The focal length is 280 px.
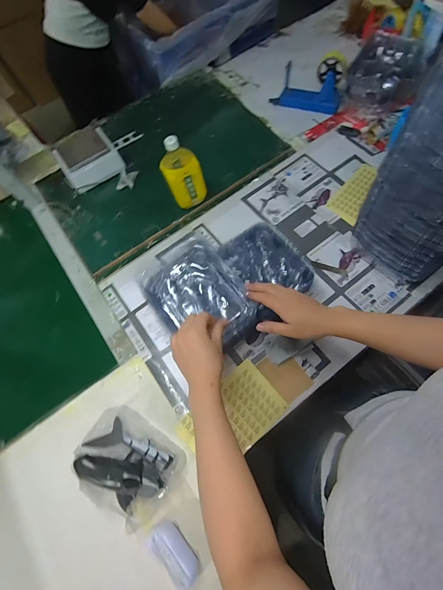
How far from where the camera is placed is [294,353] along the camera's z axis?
0.651 m

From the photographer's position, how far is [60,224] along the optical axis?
0.894 meters

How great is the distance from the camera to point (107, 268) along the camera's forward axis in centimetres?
81.3

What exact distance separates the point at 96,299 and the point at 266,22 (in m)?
1.311

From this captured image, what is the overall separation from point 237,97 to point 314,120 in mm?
295

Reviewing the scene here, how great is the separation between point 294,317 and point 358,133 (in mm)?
781

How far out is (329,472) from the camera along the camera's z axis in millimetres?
397

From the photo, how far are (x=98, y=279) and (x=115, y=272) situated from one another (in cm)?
4.7

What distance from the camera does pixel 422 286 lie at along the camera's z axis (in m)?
0.674

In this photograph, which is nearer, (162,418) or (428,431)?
(428,431)

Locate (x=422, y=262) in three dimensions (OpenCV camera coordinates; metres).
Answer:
(0.425, -0.067, 0.577)

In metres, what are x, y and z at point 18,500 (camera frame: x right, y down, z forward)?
(-0.418, 0.426, 0.597)

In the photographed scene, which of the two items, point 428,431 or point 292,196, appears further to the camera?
point 292,196

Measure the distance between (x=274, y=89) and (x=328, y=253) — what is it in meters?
0.682

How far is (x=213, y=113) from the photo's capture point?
39.96 inches

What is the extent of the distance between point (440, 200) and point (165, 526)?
2.496ft

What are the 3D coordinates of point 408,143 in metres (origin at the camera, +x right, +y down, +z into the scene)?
(0.308, -0.247, 0.454)

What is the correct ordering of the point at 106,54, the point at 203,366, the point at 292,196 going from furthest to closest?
1. the point at 106,54
2. the point at 292,196
3. the point at 203,366

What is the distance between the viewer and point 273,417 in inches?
23.46

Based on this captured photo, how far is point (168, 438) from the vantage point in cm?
60.9

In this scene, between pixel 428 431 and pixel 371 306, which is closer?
pixel 428 431

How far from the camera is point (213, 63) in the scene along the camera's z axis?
1.143 meters

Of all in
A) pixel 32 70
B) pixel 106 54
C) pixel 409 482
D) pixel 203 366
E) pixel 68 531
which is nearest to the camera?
pixel 409 482
